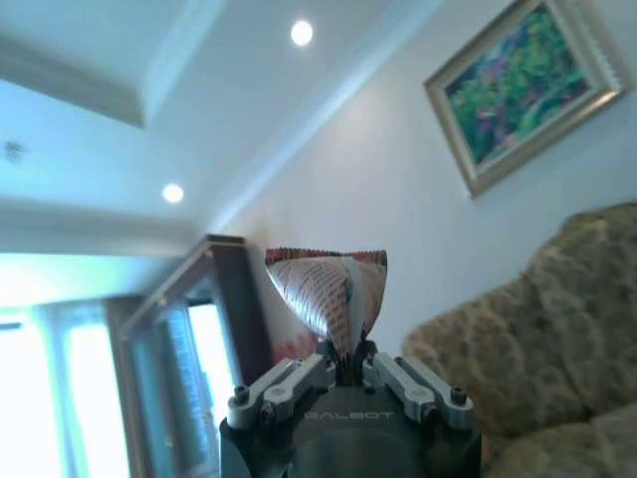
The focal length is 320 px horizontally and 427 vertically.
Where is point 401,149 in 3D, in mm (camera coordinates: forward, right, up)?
(2199, 545, 481)

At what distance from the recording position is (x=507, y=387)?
1.503 meters

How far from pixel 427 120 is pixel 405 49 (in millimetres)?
425

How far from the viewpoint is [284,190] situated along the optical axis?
2.773m

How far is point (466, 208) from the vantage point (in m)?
1.965

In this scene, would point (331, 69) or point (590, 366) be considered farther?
point (331, 69)

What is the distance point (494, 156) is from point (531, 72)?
38.4 centimetres

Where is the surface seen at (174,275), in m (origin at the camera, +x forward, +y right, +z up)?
(2.850, -1.298, -0.207)

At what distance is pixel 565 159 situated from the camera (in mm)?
1707

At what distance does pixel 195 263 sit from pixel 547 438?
245.1 cm

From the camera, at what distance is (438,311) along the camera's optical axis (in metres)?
2.032

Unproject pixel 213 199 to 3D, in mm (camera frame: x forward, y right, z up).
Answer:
(3127, -1045, 322)

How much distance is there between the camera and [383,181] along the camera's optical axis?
226.7cm

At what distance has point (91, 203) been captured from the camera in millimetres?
2445

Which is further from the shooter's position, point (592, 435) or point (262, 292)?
point (262, 292)

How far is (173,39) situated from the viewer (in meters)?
1.827

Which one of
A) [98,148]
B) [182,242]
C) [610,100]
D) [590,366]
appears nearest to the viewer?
[590,366]

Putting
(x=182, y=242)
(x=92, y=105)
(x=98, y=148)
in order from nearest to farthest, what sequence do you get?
1. (x=92, y=105)
2. (x=98, y=148)
3. (x=182, y=242)

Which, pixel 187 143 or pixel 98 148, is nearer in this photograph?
pixel 98 148

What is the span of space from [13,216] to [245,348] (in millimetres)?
1712

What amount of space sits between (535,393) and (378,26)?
1.915 meters

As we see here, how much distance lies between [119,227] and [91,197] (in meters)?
0.405

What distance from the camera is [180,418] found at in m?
2.819
